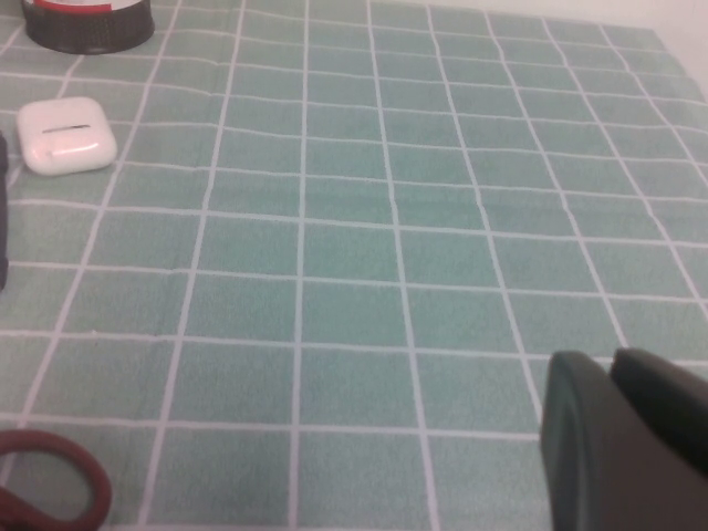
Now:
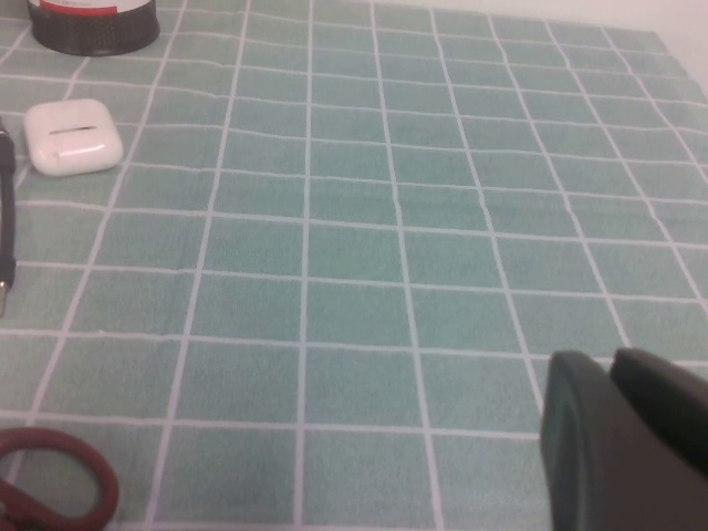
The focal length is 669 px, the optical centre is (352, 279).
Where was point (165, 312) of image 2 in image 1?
[159, 312]
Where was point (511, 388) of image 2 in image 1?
[508, 389]
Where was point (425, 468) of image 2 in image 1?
[421, 469]
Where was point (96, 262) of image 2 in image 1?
[90, 262]
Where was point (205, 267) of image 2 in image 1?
[199, 266]
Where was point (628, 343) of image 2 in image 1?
[625, 343]
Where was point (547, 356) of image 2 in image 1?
[544, 356]
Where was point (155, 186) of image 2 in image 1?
[149, 185]
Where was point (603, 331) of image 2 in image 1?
[600, 330]
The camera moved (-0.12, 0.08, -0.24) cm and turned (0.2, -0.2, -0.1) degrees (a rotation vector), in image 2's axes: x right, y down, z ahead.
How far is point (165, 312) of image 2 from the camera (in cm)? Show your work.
In image 1: (159, 312)
Lens distortion: small
Corrected for the turn = (159, 312) rotated by (-0.2, 0.2, 0.1) degrees = (161, 314)
Disparity in x = 161 - 165 = -4 px, too small to triangulate
Depth ≈ 32.7 cm
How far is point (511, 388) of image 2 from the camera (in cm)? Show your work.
In image 1: (508, 389)
Lens distortion: small
Corrected for the turn = (508, 389) rotated by (-0.2, 0.2, 0.1) degrees = (510, 392)
Disparity in y = 392 - 388 = 4 px, too small to triangulate
Depth ≈ 31.3 cm
